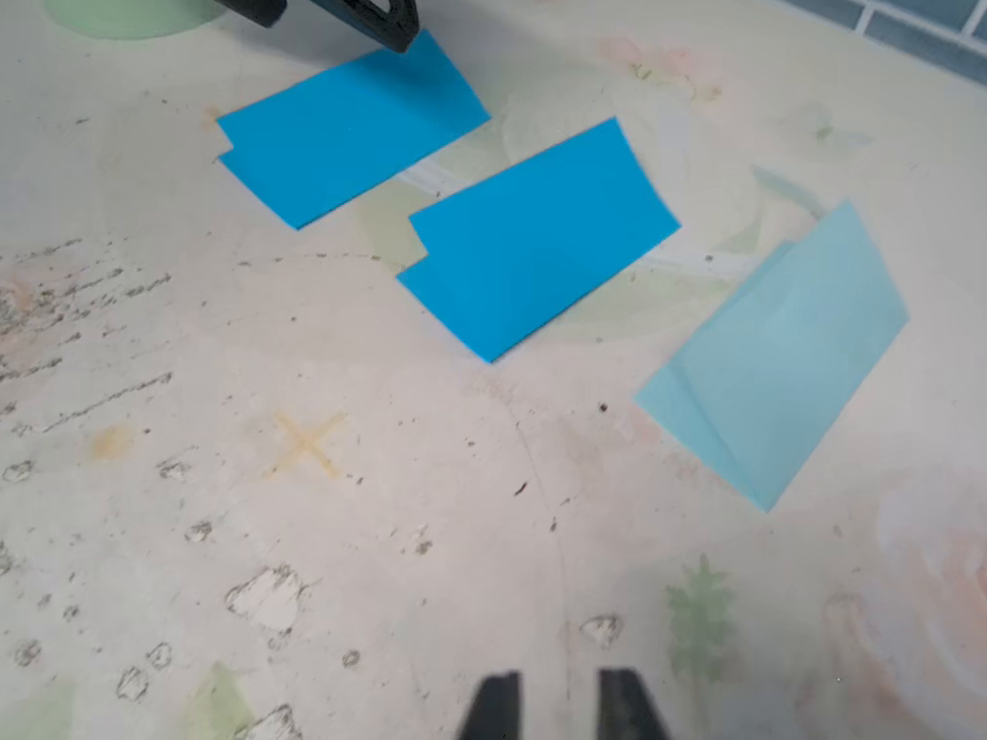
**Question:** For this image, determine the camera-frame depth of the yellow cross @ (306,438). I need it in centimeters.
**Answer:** It's roughly 23.1 cm from the lens.

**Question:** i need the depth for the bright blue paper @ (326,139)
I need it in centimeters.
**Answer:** Roughly 31.8 cm.

